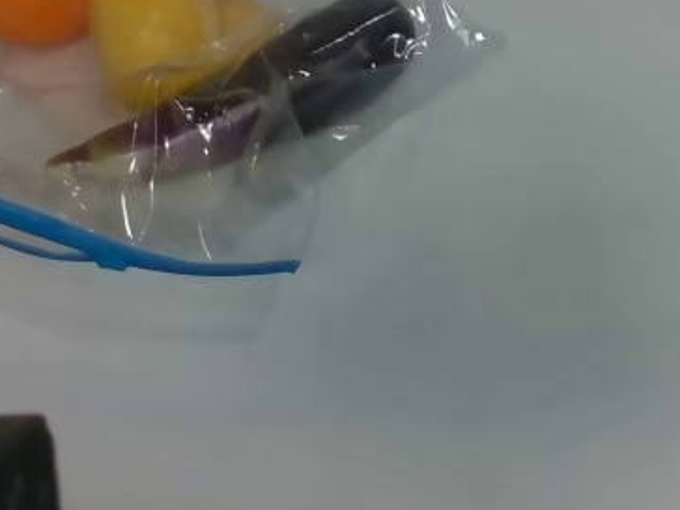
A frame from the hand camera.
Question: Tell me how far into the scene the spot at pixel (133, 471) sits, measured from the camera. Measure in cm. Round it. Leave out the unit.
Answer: 42

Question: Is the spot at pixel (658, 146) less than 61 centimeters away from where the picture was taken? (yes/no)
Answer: yes

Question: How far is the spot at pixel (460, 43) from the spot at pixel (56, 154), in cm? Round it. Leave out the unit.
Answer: 19

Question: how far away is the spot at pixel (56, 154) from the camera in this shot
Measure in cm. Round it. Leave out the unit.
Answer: 52

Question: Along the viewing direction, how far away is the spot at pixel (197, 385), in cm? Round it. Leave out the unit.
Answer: 44

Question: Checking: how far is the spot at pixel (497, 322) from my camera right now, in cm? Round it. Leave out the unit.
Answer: 43

